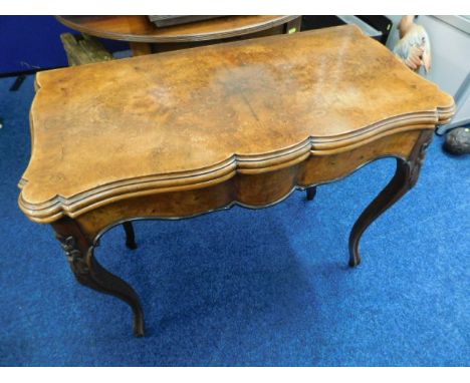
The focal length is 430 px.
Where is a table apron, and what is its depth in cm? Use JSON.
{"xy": [246, 186], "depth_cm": 86.0}
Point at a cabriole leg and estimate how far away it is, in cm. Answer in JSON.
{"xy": [390, 194], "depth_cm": 109.2}
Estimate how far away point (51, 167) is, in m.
0.780
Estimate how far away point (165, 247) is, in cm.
144.0
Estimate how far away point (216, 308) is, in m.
1.294
